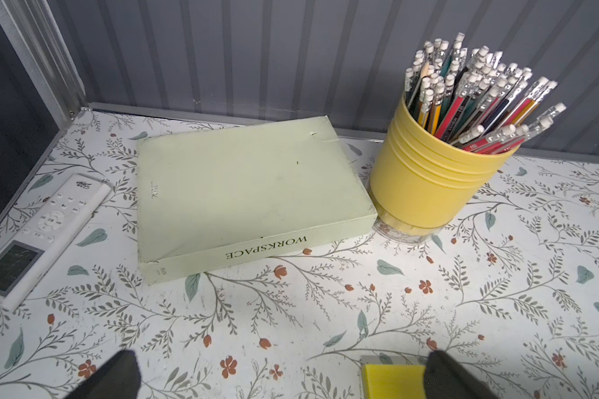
Lining my fingers up with the white remote takes a sideways move of two hundred sixty-four millimetres left.
Right now, the yellow pencil cup is two hundred fifty-six millimetres from the gripper tips.
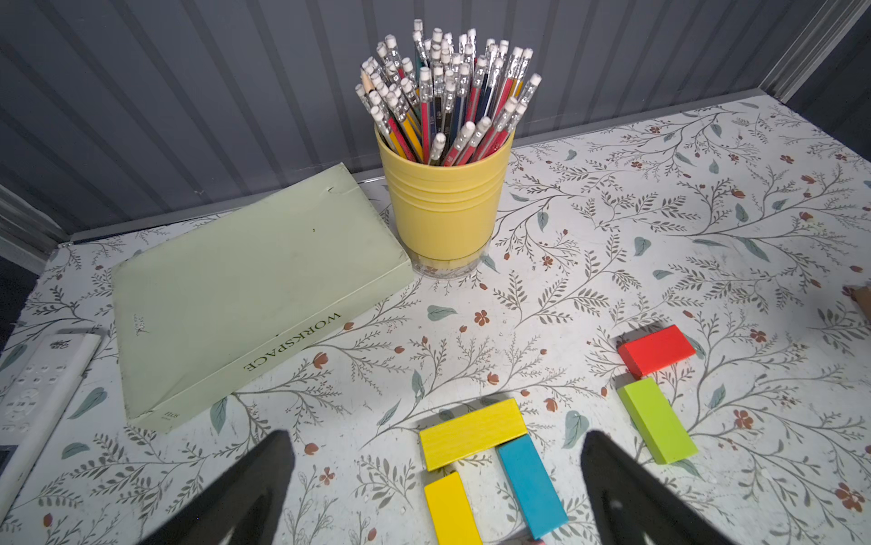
Lining my fingers up with the red block located at x=658, y=350 takes a sideways move of two hundred twelve millimetres right.
Right now, the yellow block located at x=470, y=434 is one hundred eighty-six millimetres from the gripper tips.
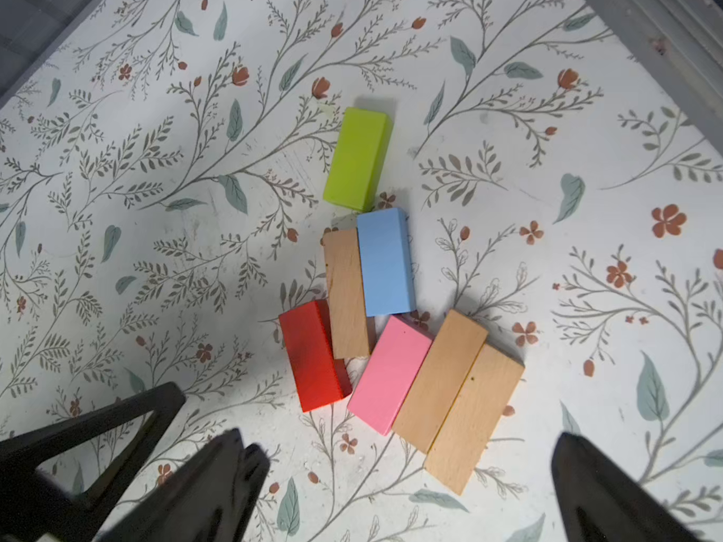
Lining my fingers up with the pink block located at x=402, y=347 takes a sideways move of two millimetres left.
Right now, the light blue block located at x=384, y=248 is one hundred thirty-four millimetres from the gripper tips.
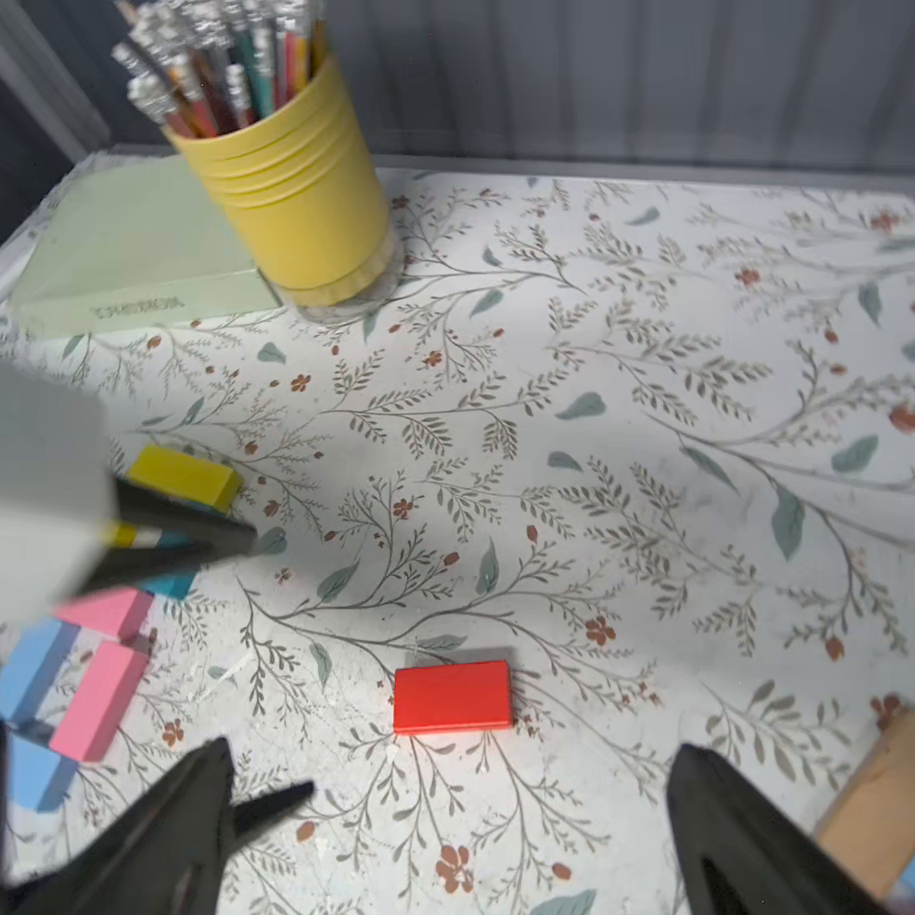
Lining my fingers up with the pink block located at x=89, y=728 takes a sideways move of two hundred eighteen millimetres left.
Right now, the yellow block located at x=169, y=471 is three hundred sixty-eight millimetres from the gripper tips.
